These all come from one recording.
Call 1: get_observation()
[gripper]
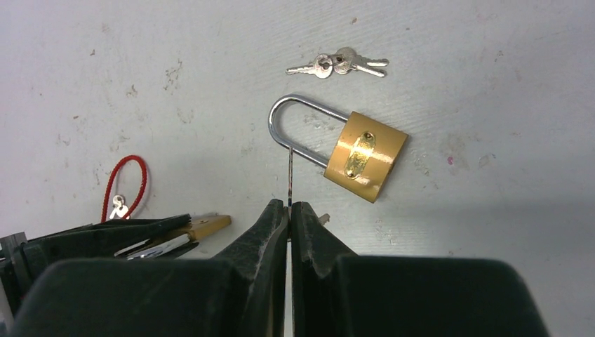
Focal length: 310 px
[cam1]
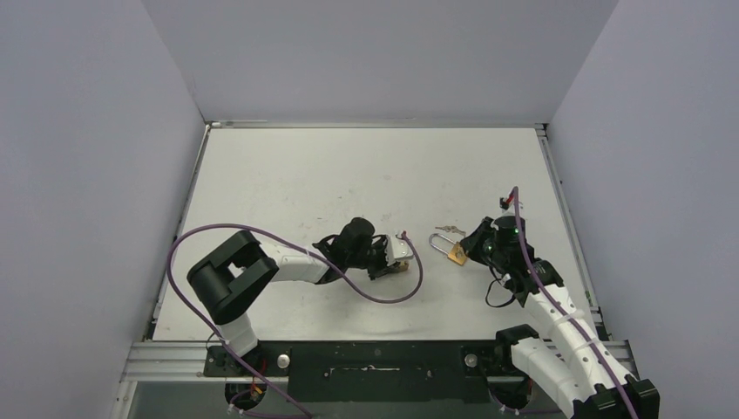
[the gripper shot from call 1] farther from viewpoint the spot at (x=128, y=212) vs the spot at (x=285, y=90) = spot at (x=128, y=212)
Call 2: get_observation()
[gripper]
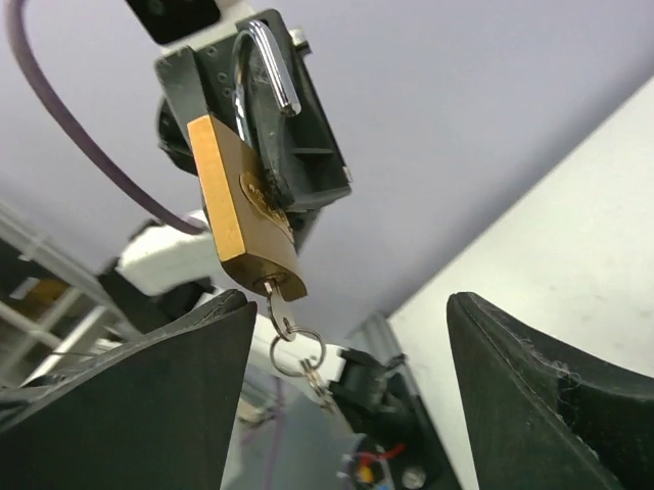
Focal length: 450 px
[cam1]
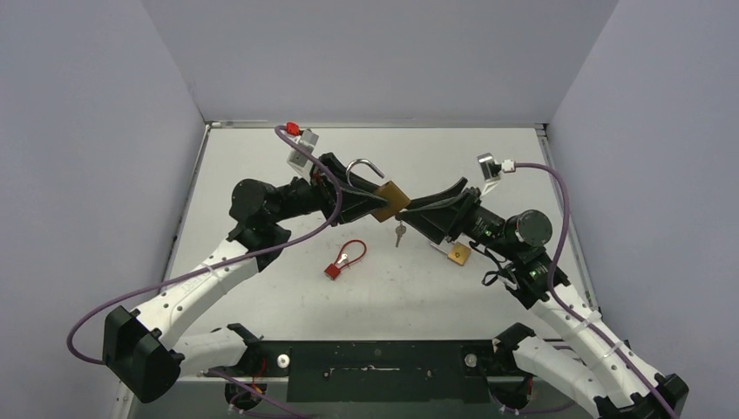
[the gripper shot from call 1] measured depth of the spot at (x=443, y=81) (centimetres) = 21.5
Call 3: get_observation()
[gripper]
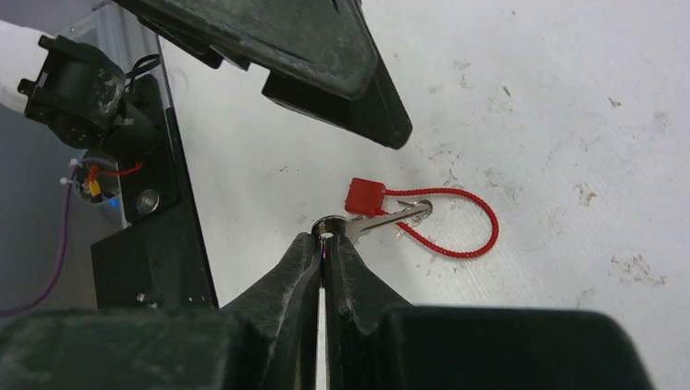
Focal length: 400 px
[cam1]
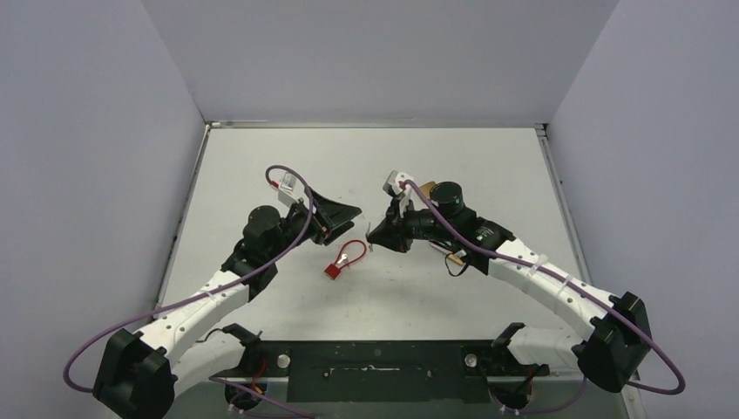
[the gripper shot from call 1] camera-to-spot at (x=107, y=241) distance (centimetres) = 23.5
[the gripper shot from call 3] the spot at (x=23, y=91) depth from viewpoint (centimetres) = 33.2
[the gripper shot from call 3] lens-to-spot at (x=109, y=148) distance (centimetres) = 42.4
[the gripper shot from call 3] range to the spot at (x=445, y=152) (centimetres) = 38.9
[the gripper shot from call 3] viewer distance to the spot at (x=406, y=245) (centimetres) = 36.7
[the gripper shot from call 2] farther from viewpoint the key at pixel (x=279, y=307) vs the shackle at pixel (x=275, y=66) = shackle
